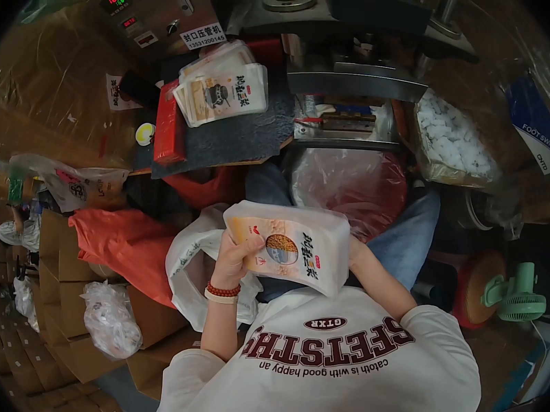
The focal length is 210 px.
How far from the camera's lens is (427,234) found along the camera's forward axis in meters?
0.471

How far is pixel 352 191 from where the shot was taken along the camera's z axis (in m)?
0.711

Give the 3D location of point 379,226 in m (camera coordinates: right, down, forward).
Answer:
(0.303, 0.057, 0.558)

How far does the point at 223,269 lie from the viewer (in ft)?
1.059

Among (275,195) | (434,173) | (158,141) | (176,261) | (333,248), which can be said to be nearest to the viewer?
(333,248)

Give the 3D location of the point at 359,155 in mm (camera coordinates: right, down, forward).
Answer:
(298, -180, 695)

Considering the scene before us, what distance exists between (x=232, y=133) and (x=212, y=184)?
0.872 feet

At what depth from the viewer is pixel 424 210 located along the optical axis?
19.37 inches

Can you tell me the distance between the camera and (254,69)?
1.275ft

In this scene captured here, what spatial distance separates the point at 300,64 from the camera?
0.237m

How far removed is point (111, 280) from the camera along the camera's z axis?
75.1 centimetres

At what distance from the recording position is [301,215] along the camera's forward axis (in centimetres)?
25.8

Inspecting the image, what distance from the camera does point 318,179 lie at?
660 mm

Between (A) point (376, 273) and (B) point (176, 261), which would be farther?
(B) point (176, 261)

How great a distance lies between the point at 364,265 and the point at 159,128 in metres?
0.524

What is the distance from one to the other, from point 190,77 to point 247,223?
0.379 m

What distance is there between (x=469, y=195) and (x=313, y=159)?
0.861m

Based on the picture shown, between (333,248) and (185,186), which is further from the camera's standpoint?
(185,186)

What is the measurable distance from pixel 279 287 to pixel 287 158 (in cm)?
43.5

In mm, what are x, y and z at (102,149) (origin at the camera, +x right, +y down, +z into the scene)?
(-407, -137, 363)

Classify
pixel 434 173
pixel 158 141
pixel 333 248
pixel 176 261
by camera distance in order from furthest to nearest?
pixel 176 261 > pixel 158 141 > pixel 434 173 > pixel 333 248

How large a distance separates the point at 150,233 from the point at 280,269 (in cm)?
48.0

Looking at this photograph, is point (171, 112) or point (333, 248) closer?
point (333, 248)
